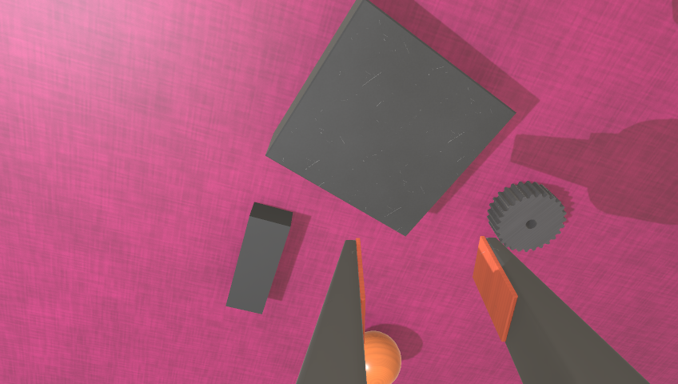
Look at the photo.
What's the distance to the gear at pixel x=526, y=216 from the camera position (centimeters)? Depth: 25.6 cm.
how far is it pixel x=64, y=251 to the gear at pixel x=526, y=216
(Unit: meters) Roughly 0.321 m in a straight line.
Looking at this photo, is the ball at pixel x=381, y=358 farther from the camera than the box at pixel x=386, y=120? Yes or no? yes
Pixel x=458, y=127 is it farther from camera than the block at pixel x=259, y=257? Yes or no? no
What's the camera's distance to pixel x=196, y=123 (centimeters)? 24.2 cm, roughly.
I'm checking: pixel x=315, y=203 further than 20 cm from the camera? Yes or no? yes
